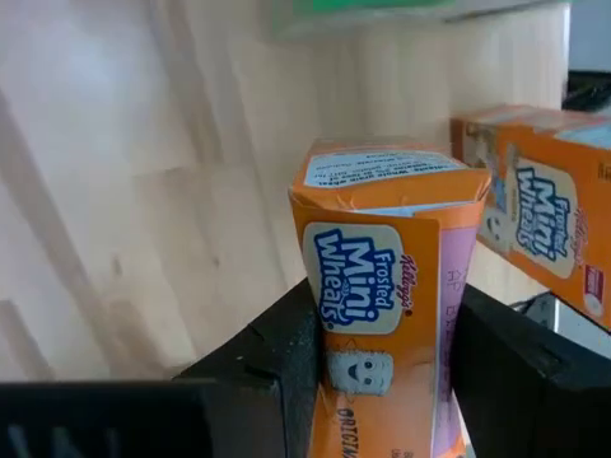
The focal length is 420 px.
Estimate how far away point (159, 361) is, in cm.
29.2
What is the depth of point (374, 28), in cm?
21.8
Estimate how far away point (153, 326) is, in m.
0.28
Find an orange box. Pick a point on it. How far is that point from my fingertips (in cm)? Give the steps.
Where the fingertips would meet: pixel (390, 300), depth: about 10.9 cm
Orange box: pixel (598, 201), depth: about 15.3 cm
Forward = object depth - fingertip depth = 15.3 - 10.9 = 4.4 cm
Right of the fingertips: about 8.2 cm
Down from the fingertips: about -2.9 cm
Total distance = sqrt(forward^2 + right^2 + down^2) = sqrt(4.4^2 + 8.2^2 + (-2.9)^2) = 9.7 cm
